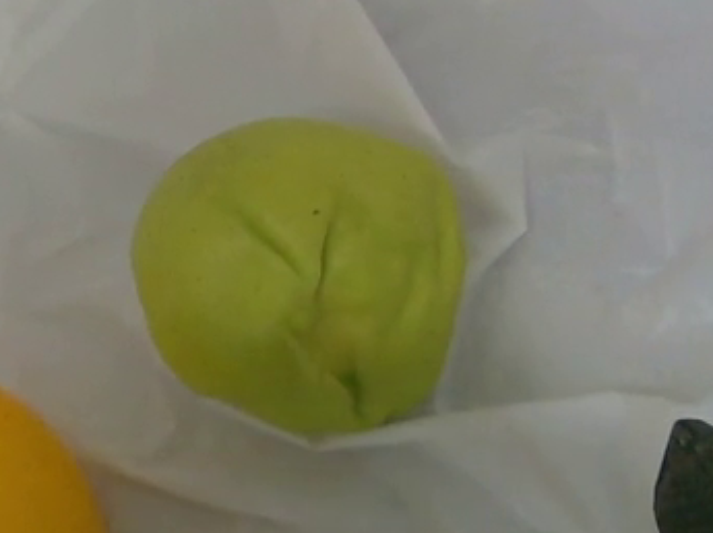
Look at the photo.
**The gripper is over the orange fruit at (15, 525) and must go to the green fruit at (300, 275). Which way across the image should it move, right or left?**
right

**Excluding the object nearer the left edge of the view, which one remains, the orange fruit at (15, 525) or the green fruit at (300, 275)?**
the green fruit

